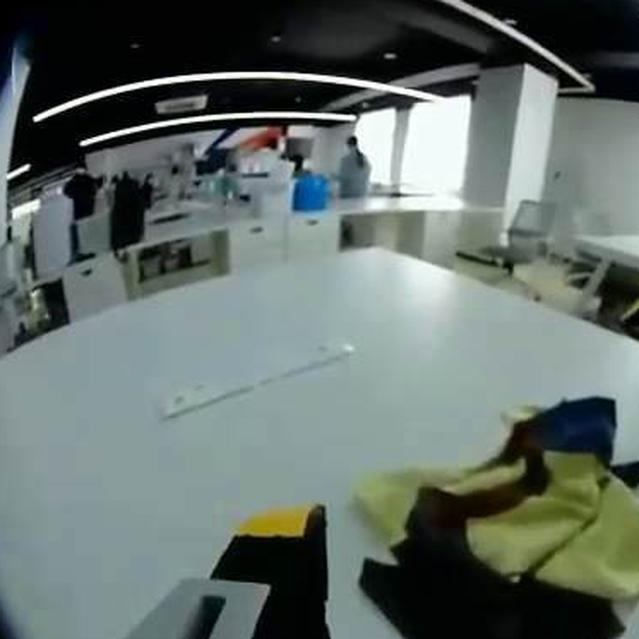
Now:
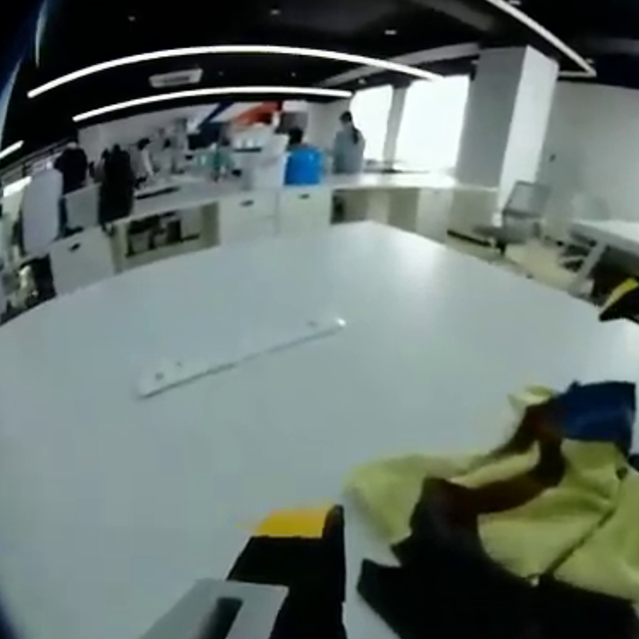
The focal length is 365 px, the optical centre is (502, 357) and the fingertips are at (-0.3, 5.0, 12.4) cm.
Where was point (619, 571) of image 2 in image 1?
[598, 572]
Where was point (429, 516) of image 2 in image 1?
[421, 521]
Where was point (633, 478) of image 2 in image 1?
[614, 487]
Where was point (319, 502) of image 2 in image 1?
[307, 505]
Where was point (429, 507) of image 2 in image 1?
[421, 513]
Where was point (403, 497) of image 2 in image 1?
[400, 505]
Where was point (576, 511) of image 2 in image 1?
[558, 517]
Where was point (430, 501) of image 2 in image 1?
[423, 507]
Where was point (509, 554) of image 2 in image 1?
[493, 555]
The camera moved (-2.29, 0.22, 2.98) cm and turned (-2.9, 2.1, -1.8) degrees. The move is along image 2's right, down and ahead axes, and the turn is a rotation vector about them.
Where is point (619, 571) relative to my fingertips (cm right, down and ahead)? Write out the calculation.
Match in image 1: (598, 572)
Lens distortion: too large to triangulate
Depth: about 21.7 cm
Right of the camera: about 8.3 cm
Down from the camera: about 15.2 cm
From the fingertips = (right, down, depth) - fingertips = (8.3, 15.2, 21.7) - (-0.3, 5.0, 12.4) = (8.6, 10.2, 9.3) cm
If I closed now, would that point be between the fingertips? no
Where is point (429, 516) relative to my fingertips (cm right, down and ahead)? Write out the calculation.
Match in image 1: (421, 521)
Lens distortion: too large to triangulate
Depth: about 20.6 cm
Right of the camera: about -4.5 cm
Down from the camera: about 9.8 cm
From the fingertips = (right, down, depth) - fingertips = (-4.5, 9.8, 20.6) - (-0.3, 5.0, 12.4) = (-4.2, 4.8, 8.2) cm
If I closed now, would that point be between the fingertips? no
